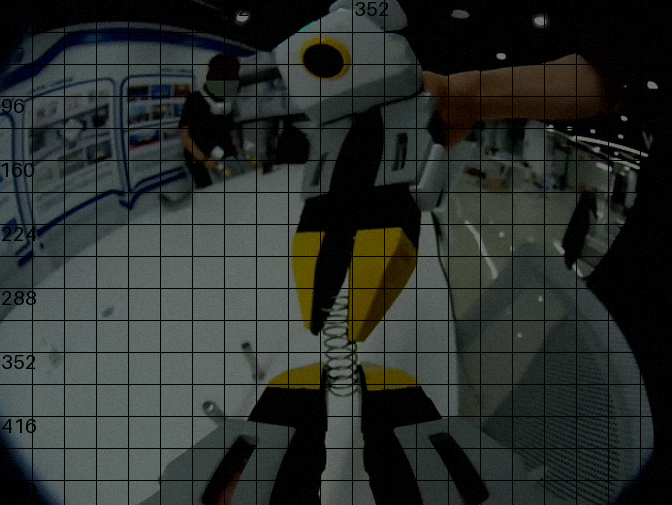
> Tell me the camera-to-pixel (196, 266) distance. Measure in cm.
About 46.6 centimeters
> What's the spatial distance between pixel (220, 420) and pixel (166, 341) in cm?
About 19.0 centimeters
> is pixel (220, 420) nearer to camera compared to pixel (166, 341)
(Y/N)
Y
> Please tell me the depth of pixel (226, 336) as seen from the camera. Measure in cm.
About 30.1 centimeters
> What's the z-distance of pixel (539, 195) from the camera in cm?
About 421.4 centimeters
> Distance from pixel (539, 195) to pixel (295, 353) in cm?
About 658.8 centimeters
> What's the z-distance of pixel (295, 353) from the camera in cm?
About 28.3 centimeters
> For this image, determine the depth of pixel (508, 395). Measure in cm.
About 18.7 centimeters
